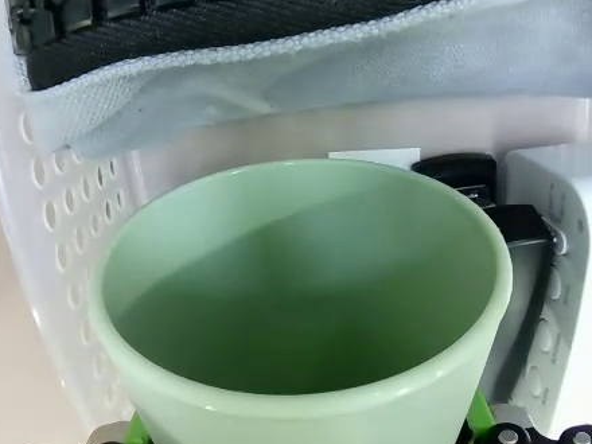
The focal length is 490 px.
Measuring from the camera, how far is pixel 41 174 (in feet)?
0.39

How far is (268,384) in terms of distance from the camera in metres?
0.14

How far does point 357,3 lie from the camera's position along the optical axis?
0.07 metres

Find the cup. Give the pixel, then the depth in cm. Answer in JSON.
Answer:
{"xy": [298, 298], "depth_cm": 13.2}

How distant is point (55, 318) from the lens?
0.12 m

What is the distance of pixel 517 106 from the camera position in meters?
0.18

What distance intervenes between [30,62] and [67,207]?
6.3cm

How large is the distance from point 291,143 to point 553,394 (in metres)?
0.13

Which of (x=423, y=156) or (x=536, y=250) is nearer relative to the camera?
(x=536, y=250)

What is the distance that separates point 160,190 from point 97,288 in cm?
10.5

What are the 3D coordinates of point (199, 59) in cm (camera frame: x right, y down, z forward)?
(-1.6, -2.7, 7.8)

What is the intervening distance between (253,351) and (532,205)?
0.319 ft

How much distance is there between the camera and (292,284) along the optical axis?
0.13 metres

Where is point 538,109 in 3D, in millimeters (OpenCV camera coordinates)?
(99, -45, 178)

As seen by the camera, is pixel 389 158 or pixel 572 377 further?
pixel 389 158

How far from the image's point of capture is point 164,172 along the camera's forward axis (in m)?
0.18

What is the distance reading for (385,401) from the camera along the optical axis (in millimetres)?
63

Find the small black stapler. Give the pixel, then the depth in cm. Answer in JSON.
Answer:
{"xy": [462, 175], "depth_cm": 17.4}

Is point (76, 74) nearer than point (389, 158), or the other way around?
point (76, 74)
